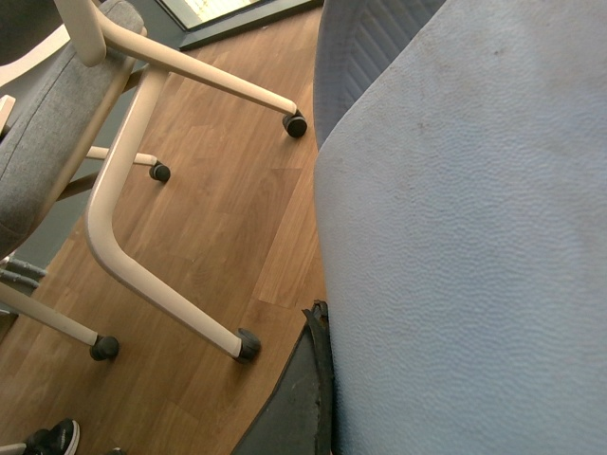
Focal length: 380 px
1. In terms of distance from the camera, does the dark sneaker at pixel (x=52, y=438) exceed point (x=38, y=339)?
No
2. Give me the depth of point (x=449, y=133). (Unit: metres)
The camera is 0.065 metres from point (x=449, y=133).
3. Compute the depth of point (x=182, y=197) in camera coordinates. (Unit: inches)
Close to 43.0 inches.
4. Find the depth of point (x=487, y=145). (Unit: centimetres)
The camera is 6.1 centimetres from point (x=487, y=145).
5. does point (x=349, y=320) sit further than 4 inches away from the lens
No
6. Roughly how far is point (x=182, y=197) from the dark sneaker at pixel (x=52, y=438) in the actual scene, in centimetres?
Straight line: 66.1 centimetres.
